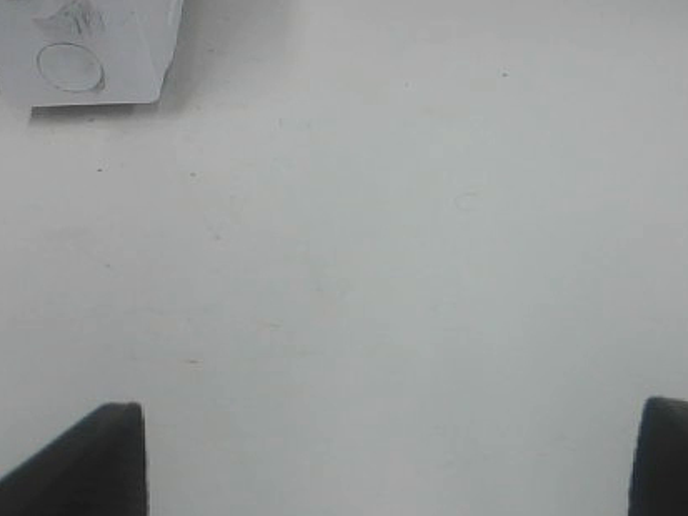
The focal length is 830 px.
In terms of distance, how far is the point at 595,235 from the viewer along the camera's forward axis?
460 millimetres

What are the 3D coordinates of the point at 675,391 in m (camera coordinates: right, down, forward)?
(0.159, 0.064, 0.395)

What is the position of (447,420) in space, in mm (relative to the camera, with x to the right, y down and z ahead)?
(49, 76, 391)

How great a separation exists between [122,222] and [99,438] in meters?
0.395

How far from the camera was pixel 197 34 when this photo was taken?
0.595 metres

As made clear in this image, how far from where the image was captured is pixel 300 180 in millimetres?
498

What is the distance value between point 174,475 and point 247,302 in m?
0.098

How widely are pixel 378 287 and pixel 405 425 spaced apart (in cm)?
8.2

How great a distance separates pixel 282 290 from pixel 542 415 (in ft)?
0.490

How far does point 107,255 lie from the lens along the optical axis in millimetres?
469

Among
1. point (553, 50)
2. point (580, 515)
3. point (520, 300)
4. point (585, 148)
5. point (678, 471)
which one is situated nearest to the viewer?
point (678, 471)

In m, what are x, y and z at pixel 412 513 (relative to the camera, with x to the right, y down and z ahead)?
(0.030, 0.111, 0.364)

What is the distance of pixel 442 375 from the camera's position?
407 millimetres

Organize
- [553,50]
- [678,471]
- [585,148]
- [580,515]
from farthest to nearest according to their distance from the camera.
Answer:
1. [553,50]
2. [585,148]
3. [580,515]
4. [678,471]

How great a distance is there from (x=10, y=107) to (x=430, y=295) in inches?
12.08

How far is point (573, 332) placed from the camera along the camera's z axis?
419 mm

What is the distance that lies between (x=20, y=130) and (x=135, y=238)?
0.417ft

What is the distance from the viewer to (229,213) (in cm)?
48.3

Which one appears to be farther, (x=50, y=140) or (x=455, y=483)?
(x=50, y=140)

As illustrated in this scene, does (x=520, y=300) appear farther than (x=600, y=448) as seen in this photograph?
Yes

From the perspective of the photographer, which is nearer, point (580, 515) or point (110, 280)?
point (580, 515)

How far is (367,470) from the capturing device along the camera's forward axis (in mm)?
378

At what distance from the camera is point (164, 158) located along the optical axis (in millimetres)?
515
